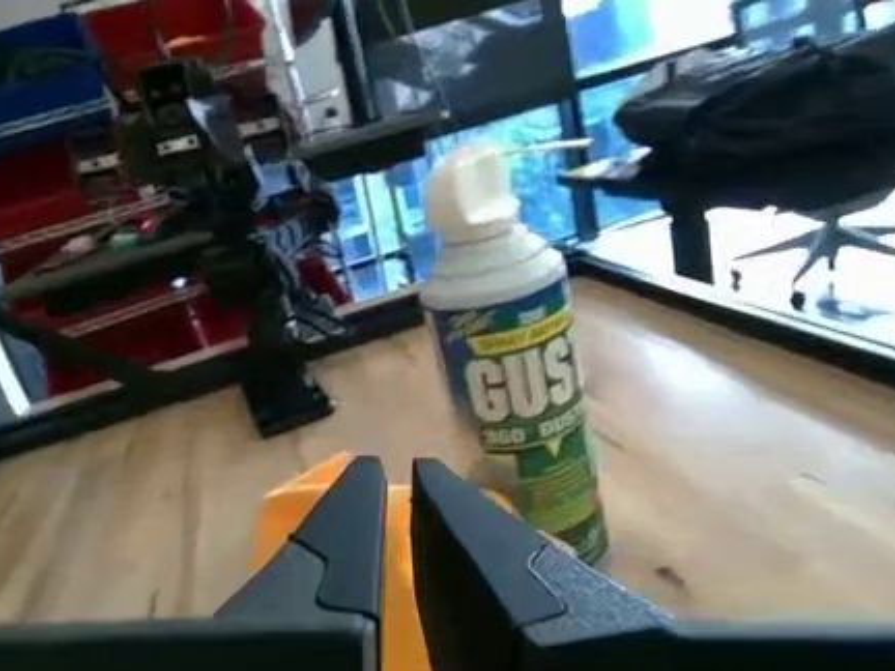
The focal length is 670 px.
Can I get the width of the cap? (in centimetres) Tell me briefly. About 3.9 centimeters across.
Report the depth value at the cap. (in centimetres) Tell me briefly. 28.2 centimeters from the camera.
